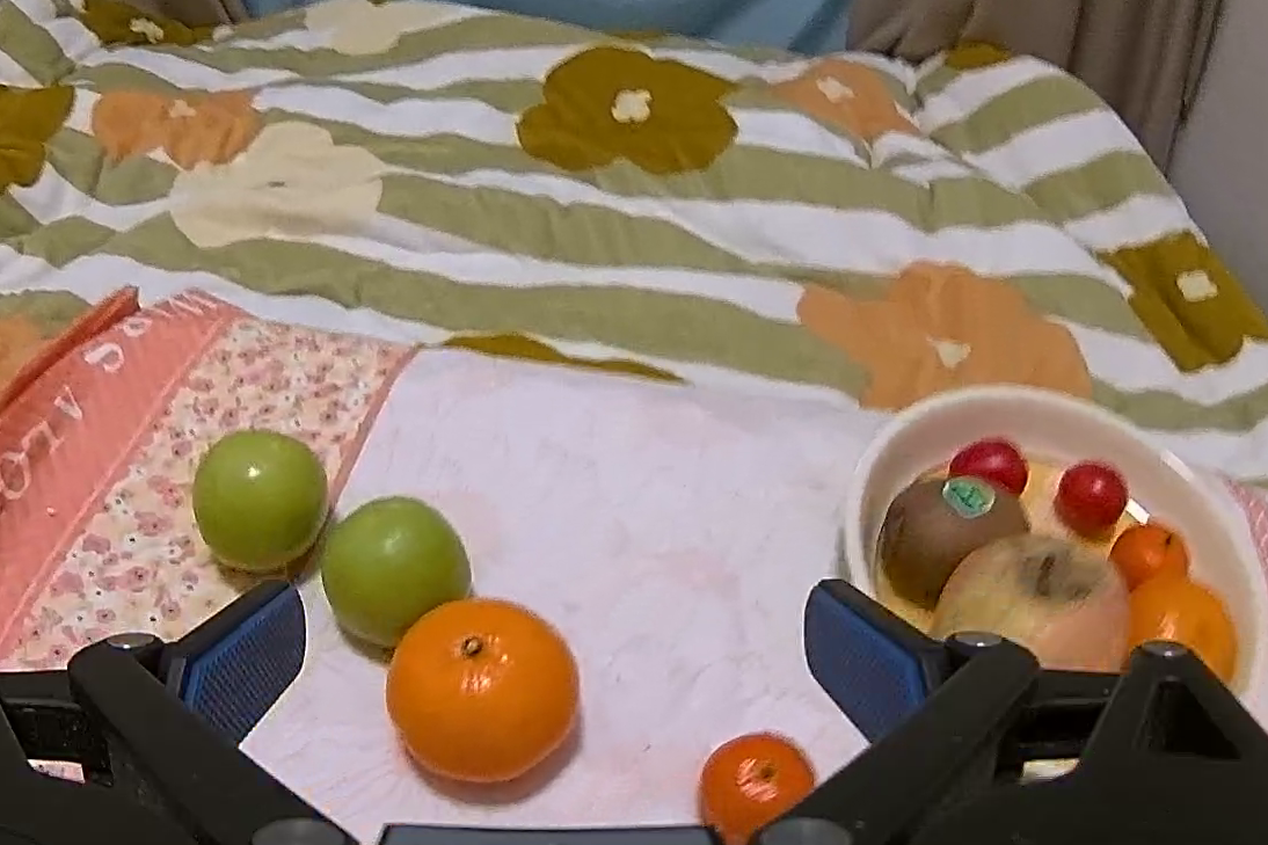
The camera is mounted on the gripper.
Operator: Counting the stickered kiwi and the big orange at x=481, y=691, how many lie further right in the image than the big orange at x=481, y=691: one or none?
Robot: one
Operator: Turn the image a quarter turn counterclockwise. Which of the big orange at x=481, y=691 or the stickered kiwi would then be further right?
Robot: the big orange
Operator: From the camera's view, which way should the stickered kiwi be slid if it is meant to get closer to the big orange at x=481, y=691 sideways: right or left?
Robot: left
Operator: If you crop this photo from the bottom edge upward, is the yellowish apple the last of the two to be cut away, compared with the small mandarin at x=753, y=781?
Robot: yes
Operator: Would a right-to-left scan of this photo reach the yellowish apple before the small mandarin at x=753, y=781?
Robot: yes
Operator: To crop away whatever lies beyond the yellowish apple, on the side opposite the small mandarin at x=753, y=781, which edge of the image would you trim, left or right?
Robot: right
